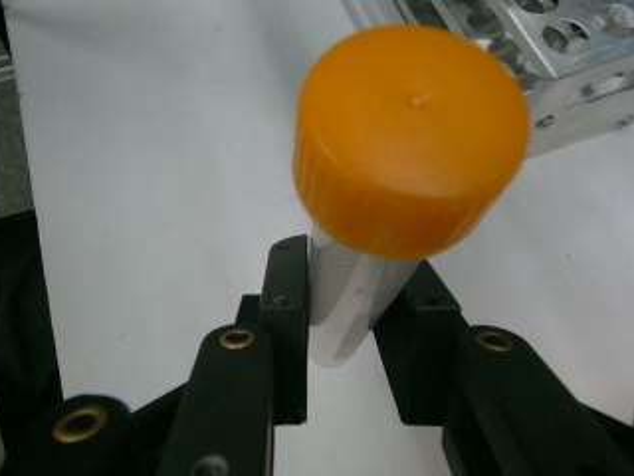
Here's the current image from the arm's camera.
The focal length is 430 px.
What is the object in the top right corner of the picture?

A silver metal rack with round holes.

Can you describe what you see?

A black two-fingered gripper is holding a translucent tube with an orange cap above a white surface, with a silver metal rack with round holes nearby.

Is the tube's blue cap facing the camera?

The cap is orange, not blue.

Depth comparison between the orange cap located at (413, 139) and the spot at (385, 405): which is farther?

the spot at (385, 405)

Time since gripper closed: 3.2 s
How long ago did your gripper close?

3.2 seconds ago.

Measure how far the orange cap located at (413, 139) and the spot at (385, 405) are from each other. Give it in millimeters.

179 mm

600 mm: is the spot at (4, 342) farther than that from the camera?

no

